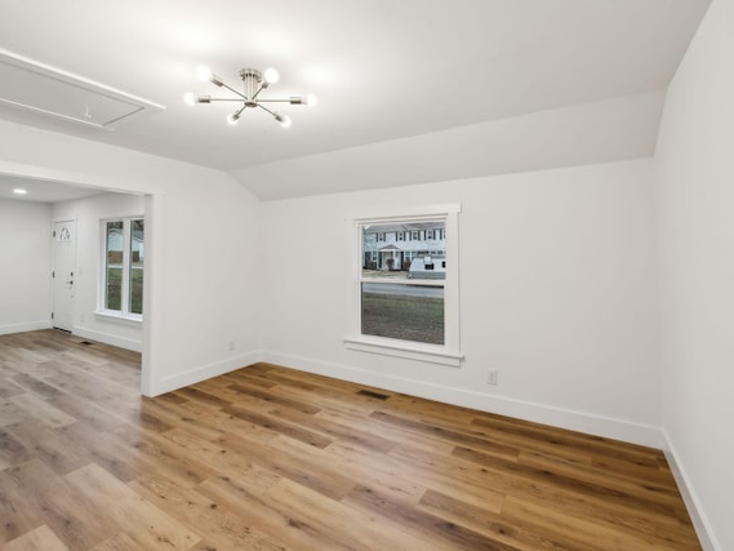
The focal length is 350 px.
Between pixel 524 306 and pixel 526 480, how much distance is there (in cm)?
141

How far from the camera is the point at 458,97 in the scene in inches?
90.3

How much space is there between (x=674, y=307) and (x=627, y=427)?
1.12 meters

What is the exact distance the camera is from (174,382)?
371 centimetres

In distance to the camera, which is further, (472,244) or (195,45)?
(472,244)

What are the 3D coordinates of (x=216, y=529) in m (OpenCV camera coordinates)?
(-0.81, 1.35, 1.82)

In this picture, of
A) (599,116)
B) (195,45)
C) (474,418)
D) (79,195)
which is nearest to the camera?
(195,45)

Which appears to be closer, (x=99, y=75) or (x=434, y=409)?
(x=99, y=75)

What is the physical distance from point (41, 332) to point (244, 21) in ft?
25.4

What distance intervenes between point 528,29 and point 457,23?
13.3 inches

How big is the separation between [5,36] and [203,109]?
1009mm

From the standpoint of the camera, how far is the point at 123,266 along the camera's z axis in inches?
220

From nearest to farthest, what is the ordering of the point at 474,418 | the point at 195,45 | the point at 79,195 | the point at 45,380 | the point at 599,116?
the point at 195,45
the point at 599,116
the point at 474,418
the point at 45,380
the point at 79,195

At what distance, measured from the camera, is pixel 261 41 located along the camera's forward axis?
5.55 feet

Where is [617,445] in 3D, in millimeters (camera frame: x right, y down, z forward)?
(1905, 1301, 2728)

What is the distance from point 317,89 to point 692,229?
87.5 inches

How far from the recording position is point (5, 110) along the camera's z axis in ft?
7.84

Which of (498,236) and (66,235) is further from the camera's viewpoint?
(66,235)

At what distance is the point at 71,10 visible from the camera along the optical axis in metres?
1.44

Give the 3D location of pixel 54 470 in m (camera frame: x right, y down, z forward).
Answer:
(-2.11, 1.32, 2.27)

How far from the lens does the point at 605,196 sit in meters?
2.84

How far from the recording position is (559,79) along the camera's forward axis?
6.83ft

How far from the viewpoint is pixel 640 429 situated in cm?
275
